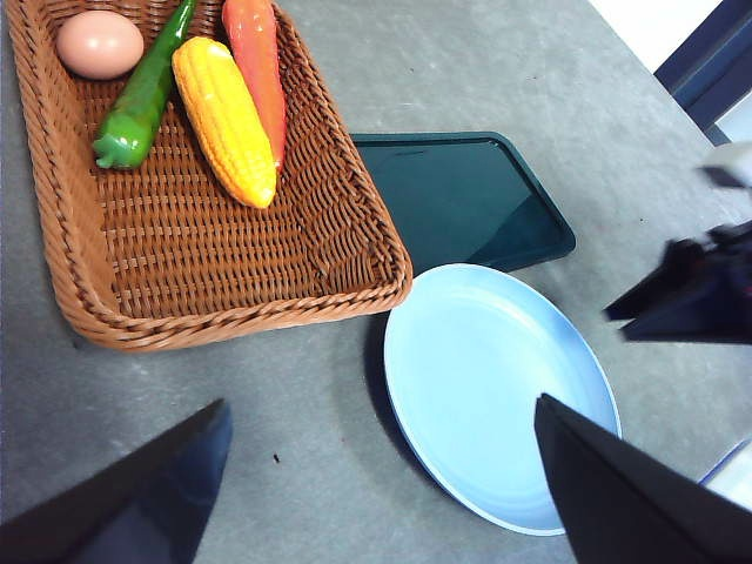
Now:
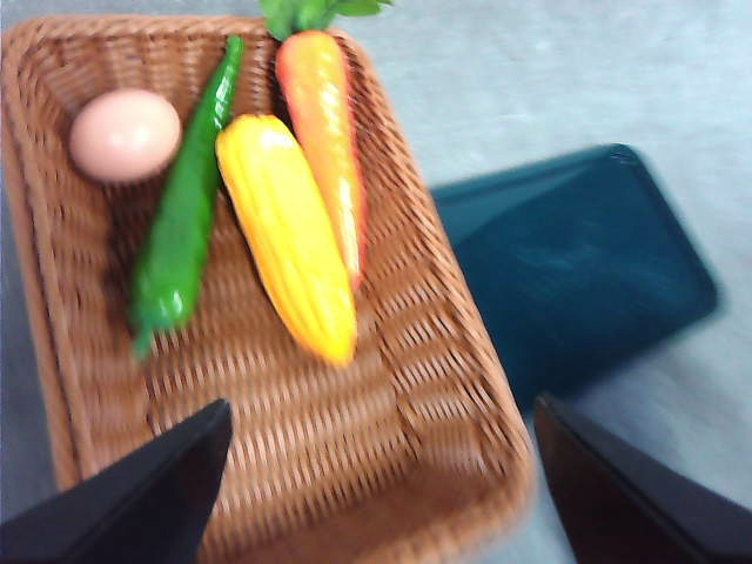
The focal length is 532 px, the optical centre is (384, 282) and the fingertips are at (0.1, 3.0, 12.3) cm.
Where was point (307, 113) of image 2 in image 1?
[244, 43]
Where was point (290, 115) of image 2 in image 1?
[231, 46]
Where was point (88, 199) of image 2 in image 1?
[68, 83]
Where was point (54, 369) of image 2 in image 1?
[46, 161]
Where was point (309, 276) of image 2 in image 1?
[241, 137]
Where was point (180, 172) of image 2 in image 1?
[142, 71]
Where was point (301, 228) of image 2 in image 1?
[235, 107]
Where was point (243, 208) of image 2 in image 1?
[191, 95]
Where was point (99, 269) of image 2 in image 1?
[75, 125]
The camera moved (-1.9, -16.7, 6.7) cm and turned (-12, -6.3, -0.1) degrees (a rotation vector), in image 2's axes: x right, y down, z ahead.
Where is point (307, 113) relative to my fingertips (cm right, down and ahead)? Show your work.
Match in image 1: (244, 43)
Lens distortion: small
Corrected for the turn = (244, 43) rotated by (12, 6.3, 0.1) degrees = (292, -99)
Disparity in y = -99 - 113 = -212 px
Pixels from centre = -99 - 282 = -381 px
Depth = (focal length × move down - pixels from centre × move ahead) / disparity = (532 × (-16.7) - (-381) × 6.7) / (-212) = (-8884.4 - (-2552.7)) / (-212) = -6331.7 / (-212) = 29.9 cm
Right of the camera = (x - centre x) × depth / focal length = (307 - 384) × 29.9 / 532 = -4.3 cm
Down from the camera = (y - centre y) × depth / focal length = (113 - 282) × 29.9 / 532 = -9.5 cm
Offset = (right, down, depth) - fingertips = (-4.3, -9.5, 29.9) - (0.1, 3.0, 12.3) = (-4.4, -12.5, 17.6) cm
If I closed now, would that point be between the fingertips? no
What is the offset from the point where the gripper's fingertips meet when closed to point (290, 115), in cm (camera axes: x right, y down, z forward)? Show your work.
Match in image 1: (231, 46)
Lens distortion: small
Corrected for the turn = (231, 46) rotated by (12, 6.3, 0.1) degrees = (278, -95)
Disparity in y = -95 - 115 = -210 px
Pixels from centre = -95 - 282 = -377 px
Depth = (focal length × move down - pixels from centre × move ahead) / disparity = (532 × (-16.7) - (-377) × 6.7) / (-210) = (-8884.4 - (-2525.9)) / (-210) = -6358.5 / (-210) = 30.3 cm
Right of the camera = (x - centre x) × depth / focal length = (290 - 384) × 30.3 / 532 = -5.4 cm
Down from the camera = (y - centre y) × depth / focal length = (115 - 282) × 30.3 / 532 = -9.5 cm
Offset = (right, down, depth) - fingertips = (-5.4, -9.5, 30.3) - (0.1, 3.0, 12.3) = (-5.5, -12.5, 18.0) cm
If I closed now, would that point be between the fingertips? no
